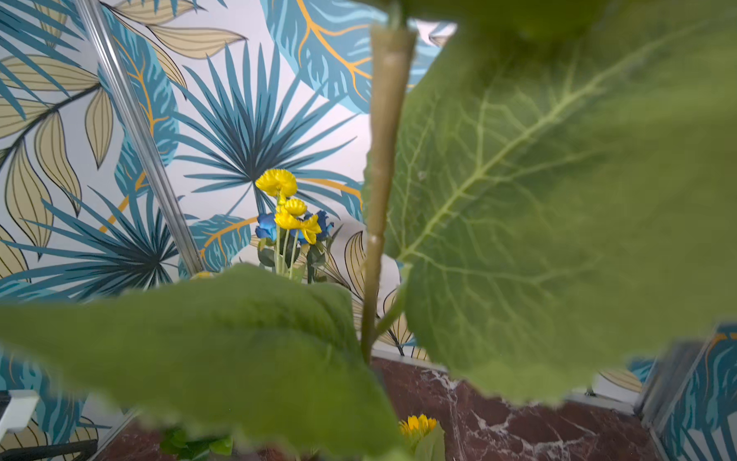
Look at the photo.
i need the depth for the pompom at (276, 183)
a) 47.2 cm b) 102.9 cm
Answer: a
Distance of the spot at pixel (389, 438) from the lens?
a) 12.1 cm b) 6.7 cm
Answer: b
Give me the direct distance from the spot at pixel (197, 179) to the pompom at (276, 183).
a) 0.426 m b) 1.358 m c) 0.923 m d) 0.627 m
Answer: a
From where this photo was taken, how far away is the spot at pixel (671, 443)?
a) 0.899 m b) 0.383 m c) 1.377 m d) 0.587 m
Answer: d
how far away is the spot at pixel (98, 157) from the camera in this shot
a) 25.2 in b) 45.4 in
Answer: a
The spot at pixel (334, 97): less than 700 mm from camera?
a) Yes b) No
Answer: a
